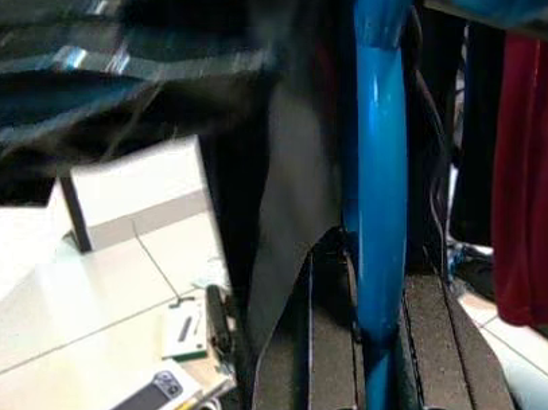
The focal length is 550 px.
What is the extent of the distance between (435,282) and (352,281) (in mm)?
13

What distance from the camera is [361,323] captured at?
0.249 feet

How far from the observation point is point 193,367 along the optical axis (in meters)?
1.13

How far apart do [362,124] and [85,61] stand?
51 millimetres

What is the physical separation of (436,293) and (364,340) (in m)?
0.01

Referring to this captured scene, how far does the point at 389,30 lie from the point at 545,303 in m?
0.54

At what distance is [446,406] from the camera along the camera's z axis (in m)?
0.07

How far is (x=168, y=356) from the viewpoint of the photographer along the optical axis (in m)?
1.15

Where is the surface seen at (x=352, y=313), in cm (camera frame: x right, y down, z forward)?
(1.1, 1.5, 7.7)

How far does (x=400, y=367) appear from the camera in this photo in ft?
0.24

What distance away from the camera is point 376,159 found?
70mm

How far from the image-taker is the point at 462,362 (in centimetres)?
7.1

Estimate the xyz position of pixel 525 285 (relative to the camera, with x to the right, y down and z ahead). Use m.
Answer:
(0.249, 0.079, 0.528)

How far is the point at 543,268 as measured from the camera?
511mm

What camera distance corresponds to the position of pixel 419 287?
0.08 metres

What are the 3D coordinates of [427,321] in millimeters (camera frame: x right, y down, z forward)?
(22, 16, 76)

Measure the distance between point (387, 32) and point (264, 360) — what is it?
47 mm
